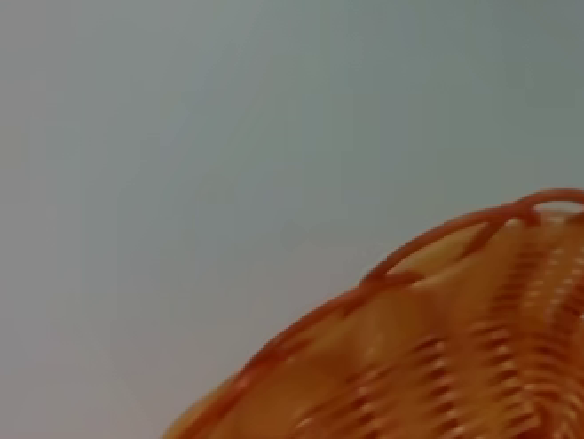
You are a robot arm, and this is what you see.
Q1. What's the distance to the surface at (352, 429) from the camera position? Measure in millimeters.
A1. ~240 millimeters

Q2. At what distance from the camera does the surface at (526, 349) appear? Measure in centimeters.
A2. ~26.0 centimeters

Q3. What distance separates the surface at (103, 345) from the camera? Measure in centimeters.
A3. ~23.9 centimeters

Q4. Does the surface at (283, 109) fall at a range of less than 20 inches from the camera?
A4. Yes

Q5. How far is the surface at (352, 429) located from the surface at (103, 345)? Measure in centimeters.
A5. ~5.7 centimeters

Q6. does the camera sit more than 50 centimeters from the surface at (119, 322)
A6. No

